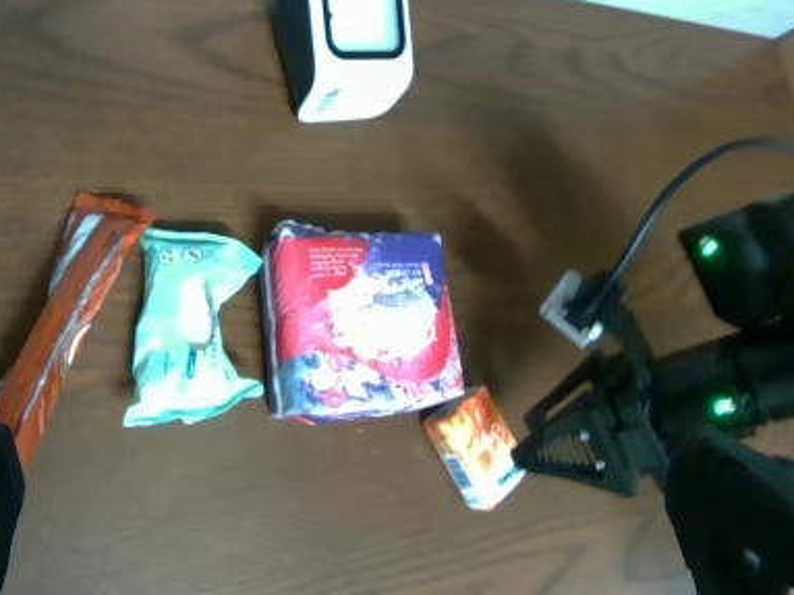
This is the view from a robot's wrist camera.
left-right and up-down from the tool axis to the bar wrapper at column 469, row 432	9 centimetres to the right and 28 centimetres down
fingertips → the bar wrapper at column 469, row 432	42 centimetres
